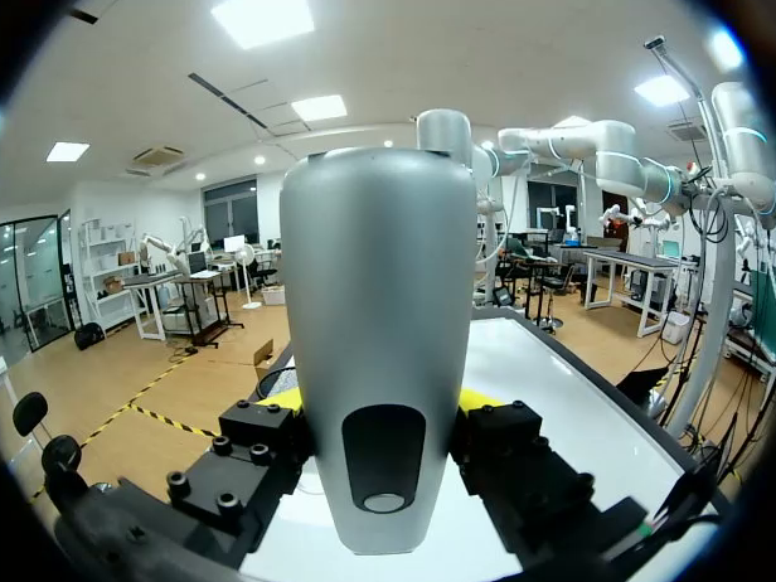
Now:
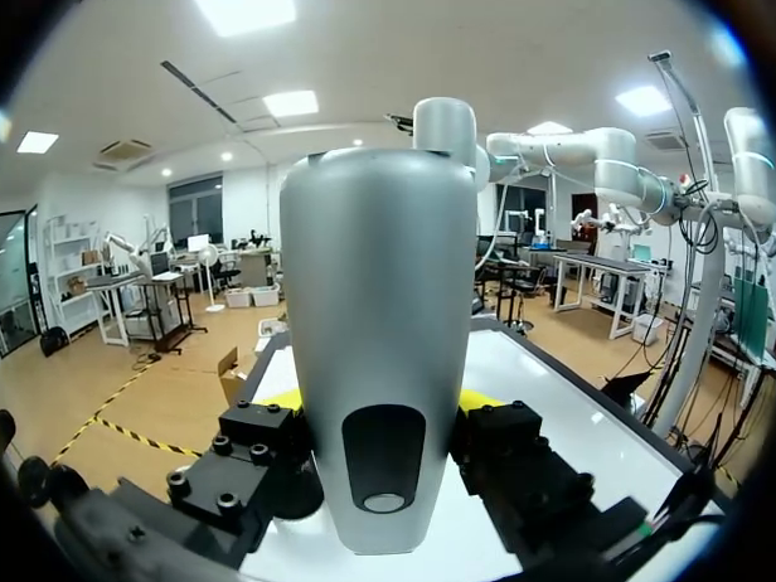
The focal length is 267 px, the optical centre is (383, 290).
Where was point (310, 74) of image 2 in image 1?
[334, 80]
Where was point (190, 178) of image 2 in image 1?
[225, 181]
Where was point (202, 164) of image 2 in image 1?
[235, 168]
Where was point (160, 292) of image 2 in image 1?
[198, 290]
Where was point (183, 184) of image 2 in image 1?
[217, 187]
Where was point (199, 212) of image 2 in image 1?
[235, 214]
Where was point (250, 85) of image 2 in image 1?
[277, 92]
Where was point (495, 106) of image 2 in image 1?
[519, 103]
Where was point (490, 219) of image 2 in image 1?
[523, 217]
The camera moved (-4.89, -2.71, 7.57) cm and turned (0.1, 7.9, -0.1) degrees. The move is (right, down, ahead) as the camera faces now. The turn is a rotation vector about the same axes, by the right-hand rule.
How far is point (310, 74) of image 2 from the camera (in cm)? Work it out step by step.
Same point in image 1: (334, 80)
Lens distortion: too large to triangulate
Estimated depth ≈ 191.3 cm
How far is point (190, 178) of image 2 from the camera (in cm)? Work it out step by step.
Same point in image 1: (225, 181)
Lens distortion: too large to triangulate
Estimated depth ≈ 445.1 cm
